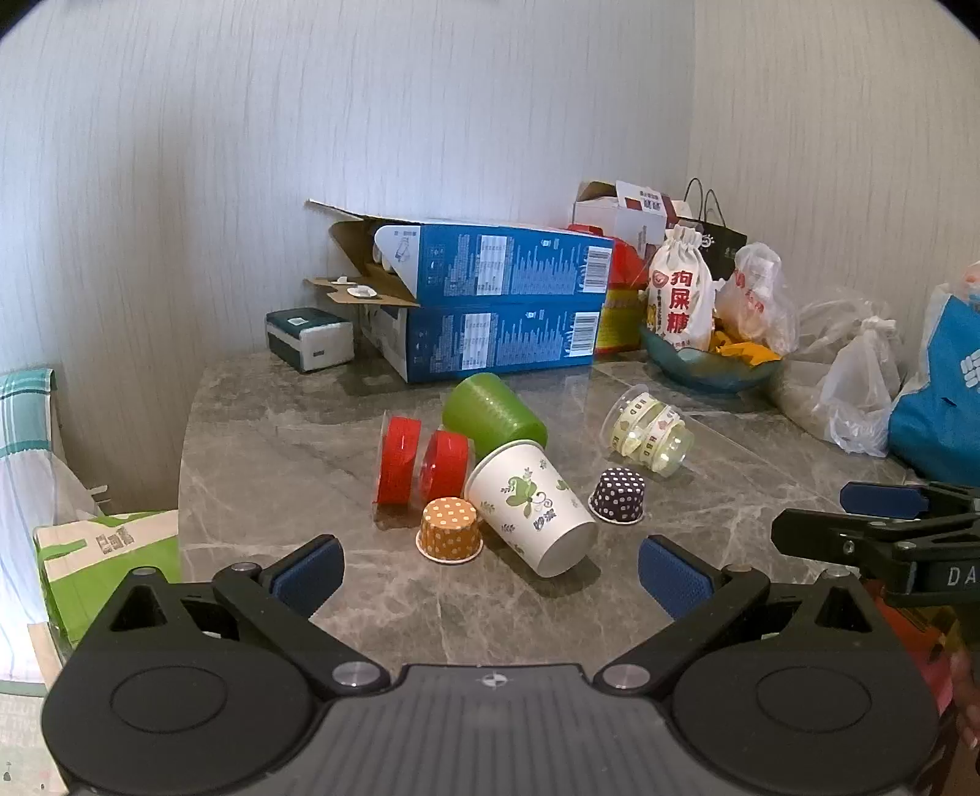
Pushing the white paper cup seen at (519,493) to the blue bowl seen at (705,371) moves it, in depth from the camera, farther
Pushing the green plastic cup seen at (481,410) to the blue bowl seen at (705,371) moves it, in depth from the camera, farther
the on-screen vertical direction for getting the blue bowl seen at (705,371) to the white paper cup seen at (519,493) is down
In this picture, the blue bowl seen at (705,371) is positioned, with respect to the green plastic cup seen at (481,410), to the right.
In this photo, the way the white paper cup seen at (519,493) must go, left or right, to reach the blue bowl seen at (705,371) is right.
